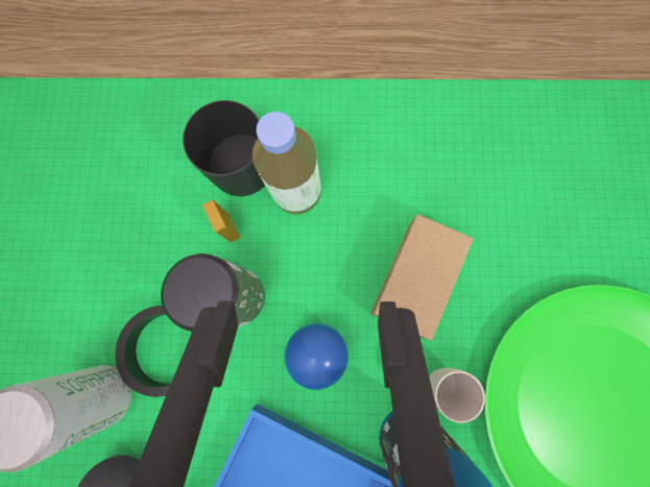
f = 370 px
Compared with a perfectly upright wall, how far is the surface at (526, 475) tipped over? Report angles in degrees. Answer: 70
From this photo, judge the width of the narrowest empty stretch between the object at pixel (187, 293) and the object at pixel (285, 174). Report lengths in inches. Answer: 3.2
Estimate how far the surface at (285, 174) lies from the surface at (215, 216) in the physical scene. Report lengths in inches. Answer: 4.0
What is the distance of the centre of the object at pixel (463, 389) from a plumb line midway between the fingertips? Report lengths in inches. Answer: 5.7
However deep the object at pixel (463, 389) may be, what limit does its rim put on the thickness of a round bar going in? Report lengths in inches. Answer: 1.7
